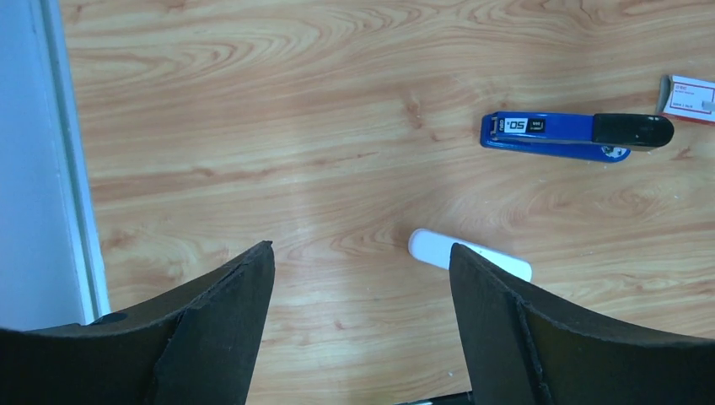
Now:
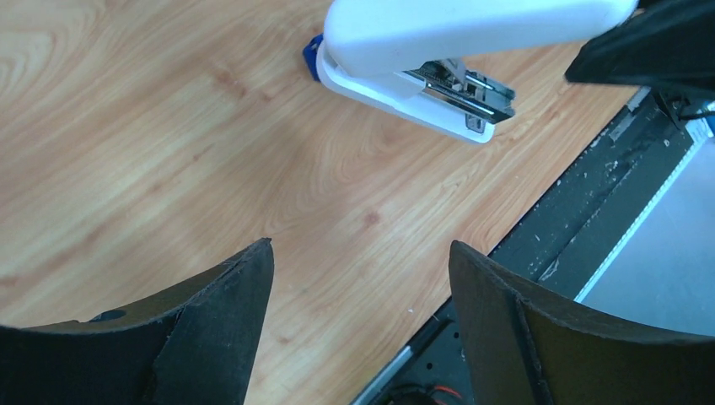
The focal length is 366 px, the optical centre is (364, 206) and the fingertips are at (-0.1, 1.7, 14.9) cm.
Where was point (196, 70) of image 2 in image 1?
[395, 94]
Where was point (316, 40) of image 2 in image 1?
[498, 114]
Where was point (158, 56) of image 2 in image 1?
[375, 73]
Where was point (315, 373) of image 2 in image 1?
[345, 367]
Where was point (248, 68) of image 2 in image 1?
[433, 110]
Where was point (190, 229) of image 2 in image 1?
[317, 205]
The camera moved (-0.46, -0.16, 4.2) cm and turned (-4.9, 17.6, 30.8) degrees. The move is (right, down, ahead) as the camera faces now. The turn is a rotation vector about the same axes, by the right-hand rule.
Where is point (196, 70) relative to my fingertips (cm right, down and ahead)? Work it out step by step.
In image 1: (395, 94)
Lens distortion: small
With the camera's turn undone = (395, 94) rotated by (4.9, -17.6, -30.8) degrees = (209, 85)
Parallax in y = 85 − 70 = 15 px
Pixels from centre = 85 − 206 = -121 px
Depth = (focal length × move down − pixels from centre × move ahead) ÷ parallax = (366 × (-0.16) − (-121) × 4.2) ÷ 15 = (-58.56 − (-508.2)) ÷ 15 = 449.64 ÷ 15 = 30.0 cm
Right of the camera ≈ -13.9 cm
Down from the camera ≈ -11.2 cm
Offset = (right, down, depth) − fingertips = (-13.9, -11.2, 30.0) − (-0.1, 1.7, 14.9) = (-13.8, -12.9, 15.1) cm
Between the fingers? no
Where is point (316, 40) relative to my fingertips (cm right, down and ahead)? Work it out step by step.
In image 1: (498, 114)
Lens distortion: small
With the camera's turn undone = (498, 114) rotated by (4.9, -17.6, -30.8) degrees = (315, 59)
Parallax in y = 59 − 40 = 19 px
Pixels from centre = 59 − 206 = -147 px
Depth = (focal length × move down − pixels from centre × move ahead) ÷ parallax = (366 × (-0.16) − (-147) × 4.2) ÷ 19 = (-58.56 − (-617.4)) ÷ 19 = 558.84 ÷ 19 = 29.4 cm
Right of the camera = (x − centre x) × depth ÷ focal length = (316 − 364) × 29.4 ÷ 366 = -3.9 cm
Down from the camera = (y − centre y) × depth ÷ focal length = (40 − 206) × 29.4 ÷ 366 = -13.3 cm
Offset = (right, down, depth) − fingertips = (-3.9, -13.3, 29.4) − (-0.1, 1.7, 14.9) = (-3.8, -15.0, 14.5) cm
Between the fingers? no
